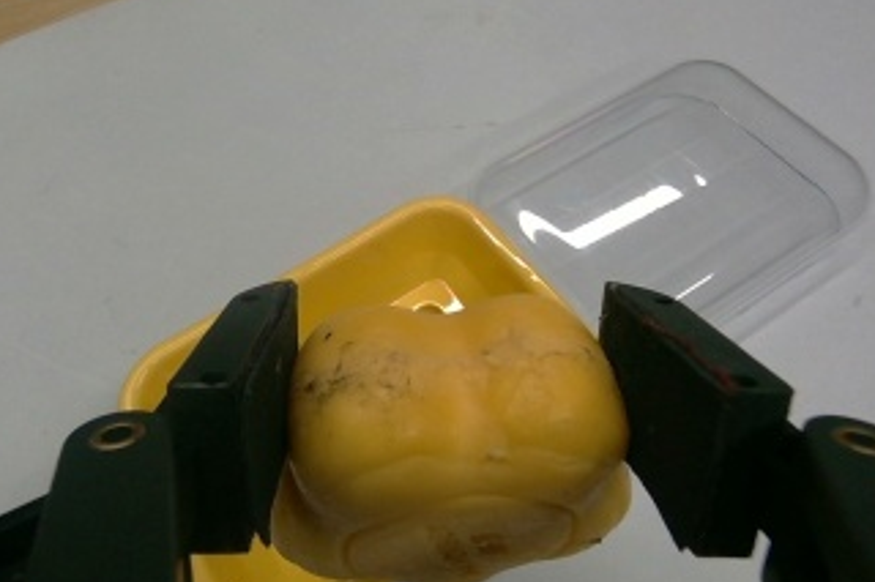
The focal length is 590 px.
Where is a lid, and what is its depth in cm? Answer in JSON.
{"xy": [687, 195], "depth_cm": 23.6}
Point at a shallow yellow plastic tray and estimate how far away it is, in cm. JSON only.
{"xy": [433, 258], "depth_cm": 20.7}
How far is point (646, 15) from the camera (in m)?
0.287
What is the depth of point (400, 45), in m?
0.285
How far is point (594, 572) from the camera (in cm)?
17.5
